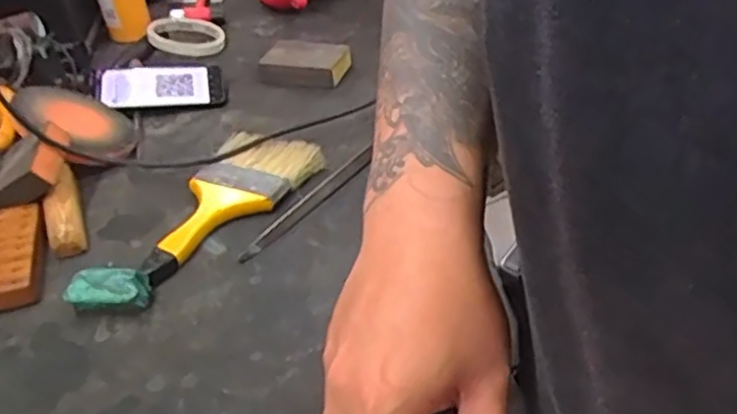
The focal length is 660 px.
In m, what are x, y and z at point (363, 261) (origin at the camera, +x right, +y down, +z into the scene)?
(-0.002, 0.027, 0.317)

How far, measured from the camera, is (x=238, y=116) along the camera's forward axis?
84.3 cm

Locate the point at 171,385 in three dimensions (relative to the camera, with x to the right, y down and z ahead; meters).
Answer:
(-0.153, 0.140, 0.516)

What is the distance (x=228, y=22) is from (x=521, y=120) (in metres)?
0.911

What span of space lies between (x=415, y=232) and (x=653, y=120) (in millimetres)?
132

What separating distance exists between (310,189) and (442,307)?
1.405ft

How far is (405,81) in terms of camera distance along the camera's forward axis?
33.8 cm

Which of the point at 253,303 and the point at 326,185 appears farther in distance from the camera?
the point at 326,185

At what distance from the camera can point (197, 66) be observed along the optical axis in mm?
916

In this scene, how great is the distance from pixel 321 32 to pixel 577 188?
2.851 ft

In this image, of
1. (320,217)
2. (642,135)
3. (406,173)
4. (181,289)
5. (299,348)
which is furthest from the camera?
(320,217)

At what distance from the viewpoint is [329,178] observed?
712 mm

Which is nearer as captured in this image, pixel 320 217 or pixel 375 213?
pixel 375 213

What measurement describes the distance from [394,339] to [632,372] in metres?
0.105

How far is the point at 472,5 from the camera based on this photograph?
1.123 ft

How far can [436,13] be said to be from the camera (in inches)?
13.47

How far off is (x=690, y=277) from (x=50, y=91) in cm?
80.1

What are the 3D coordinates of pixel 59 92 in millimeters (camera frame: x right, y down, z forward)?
(-364, -133, 838)

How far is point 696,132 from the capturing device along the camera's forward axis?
0.581 feet

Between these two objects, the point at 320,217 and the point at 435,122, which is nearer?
the point at 435,122

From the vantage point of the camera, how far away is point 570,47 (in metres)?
0.196

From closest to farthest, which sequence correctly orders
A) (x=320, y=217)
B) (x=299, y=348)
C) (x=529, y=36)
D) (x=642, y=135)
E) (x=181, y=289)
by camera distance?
(x=642, y=135) < (x=529, y=36) < (x=299, y=348) < (x=181, y=289) < (x=320, y=217)

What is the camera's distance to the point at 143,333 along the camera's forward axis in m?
0.563
